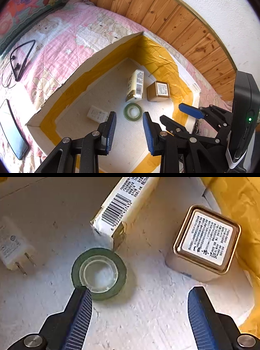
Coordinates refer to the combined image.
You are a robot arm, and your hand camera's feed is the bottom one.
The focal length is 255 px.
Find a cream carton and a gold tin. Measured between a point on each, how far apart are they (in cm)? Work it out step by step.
Cream carton: at (129, 199), depth ≈ 19.3 cm
Gold tin: at (205, 242), depth ≈ 19.0 cm
Difference across the image ≈ 6.7 cm
Depth difference = 19.3 - 19.0 = 0.3 cm
Straight-line distance = sqrt(difference across the image^2 + depth difference^2) = sqrt(6.7^2 + 0.3^2) = 6.7 cm
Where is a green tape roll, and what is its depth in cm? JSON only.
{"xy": [99, 273], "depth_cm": 22.3}
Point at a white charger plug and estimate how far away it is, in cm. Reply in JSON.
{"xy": [11, 243], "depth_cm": 20.9}
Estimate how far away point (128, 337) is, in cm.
21.0
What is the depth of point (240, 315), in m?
0.217
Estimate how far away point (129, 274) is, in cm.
22.9
